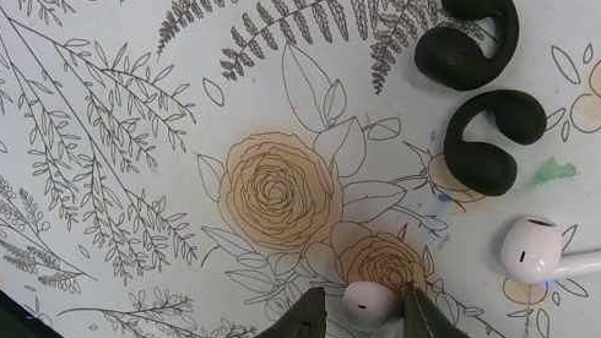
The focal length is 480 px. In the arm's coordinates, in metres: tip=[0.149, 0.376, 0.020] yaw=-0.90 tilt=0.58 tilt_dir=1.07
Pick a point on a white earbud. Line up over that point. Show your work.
White earbud: pixel (371, 303)
Where the gripper would land: (363, 299)
Offset right in the picture ~ 0.002 m
Offset up in the picture ~ 0.000 m
Picture right, in the arm's axes = (cos(yaw), sin(yaw)) = (cos(-0.90), sin(-0.90)) = (0.622, -0.783)
Picture up, in the arm's axes = (-sin(yaw), cos(yaw)) = (0.783, 0.622)
Move = offset right * picture right + offset up * picture up = 0.002 * (0.622, -0.783) + 0.000 * (0.783, 0.622) = (0.001, -0.002) m
New position = tip + move = (0.149, 0.376) + (0.001, -0.002) = (0.150, 0.374) m
Distance to move = sqrt(0.001**2 + (-0.002)**2) = 0.002 m
Lined up to begin with (within 0.02 m)? 0.002 < 0.02, so yes
